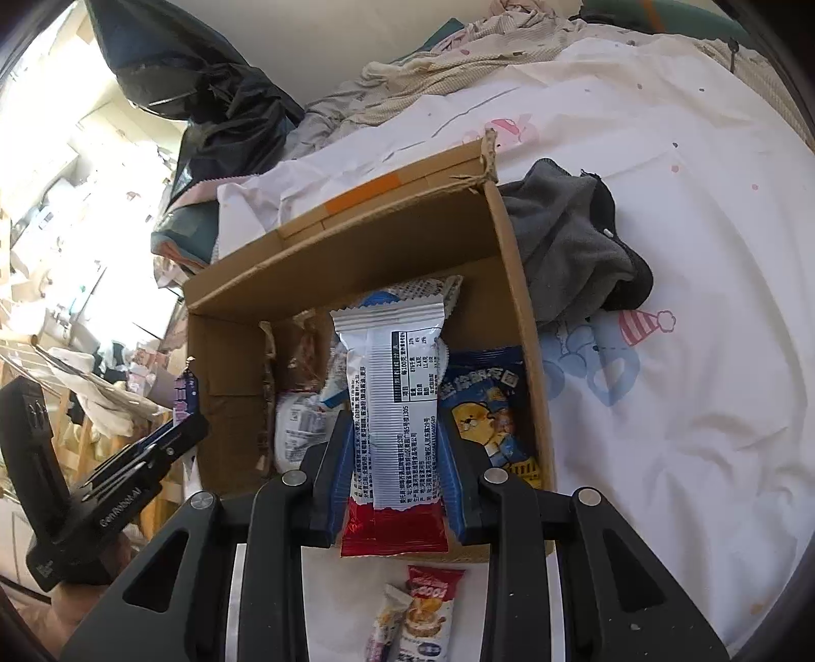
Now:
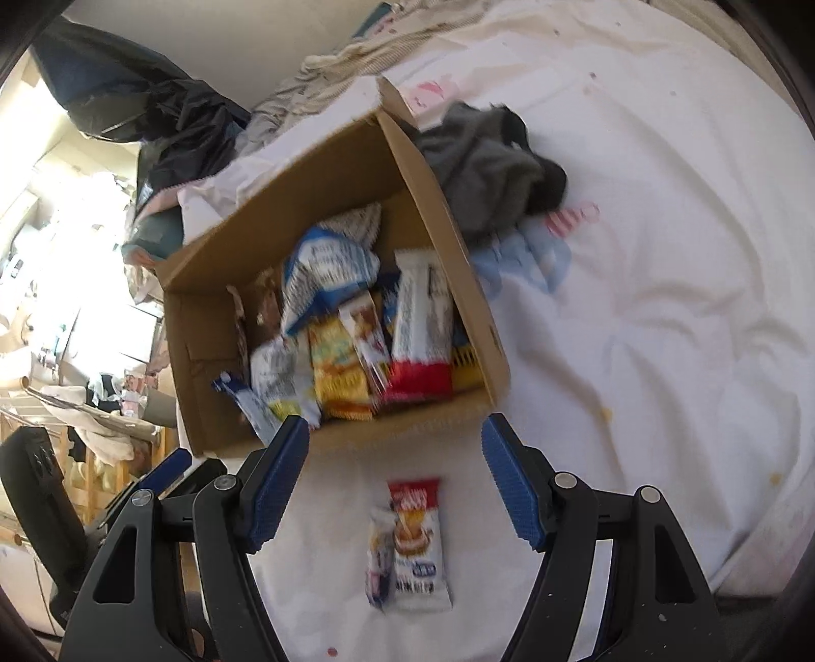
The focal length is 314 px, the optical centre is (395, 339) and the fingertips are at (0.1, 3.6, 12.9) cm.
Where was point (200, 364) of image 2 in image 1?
[221, 401]
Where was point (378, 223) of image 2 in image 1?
[455, 298]
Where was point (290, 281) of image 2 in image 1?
[340, 350]
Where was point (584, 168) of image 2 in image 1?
[666, 265]
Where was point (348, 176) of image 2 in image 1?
[428, 239]
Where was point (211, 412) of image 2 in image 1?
[226, 452]
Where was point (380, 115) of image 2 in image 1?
[487, 185]
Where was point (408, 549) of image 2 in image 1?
[417, 629]
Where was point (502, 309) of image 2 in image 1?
[559, 413]
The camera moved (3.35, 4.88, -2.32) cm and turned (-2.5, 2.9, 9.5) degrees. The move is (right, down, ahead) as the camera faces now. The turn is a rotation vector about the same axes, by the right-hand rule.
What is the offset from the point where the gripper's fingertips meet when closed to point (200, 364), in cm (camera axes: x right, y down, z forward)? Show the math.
Match in image 1: (221, 401)
Lens distortion: too large to triangulate
Estimated depth ≈ 28.4 cm
Right of the camera ≈ -20.4 cm
Down from the camera ≈ 2.7 cm
From the fingertips = (right, down, depth) - fingertips = (-20.4, 2.7, 28.4) - (0.1, 3.6, 12.9) = (-20.5, -0.9, 15.5) cm
Between the fingers? no
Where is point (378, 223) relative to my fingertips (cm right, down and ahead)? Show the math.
Match in image 1: (455, 298)
Lens distortion: too large to triangulate
Estimated depth ≈ 24.2 cm
Right of the camera ≈ -1.4 cm
Down from the camera ≈ -9.4 cm
From the fingertips = (right, down, depth) - fingertips = (-1.4, -9.4, 24.2) - (0.1, 3.6, 12.9) = (-1.5, -13.0, 11.3) cm
Between the fingers? no
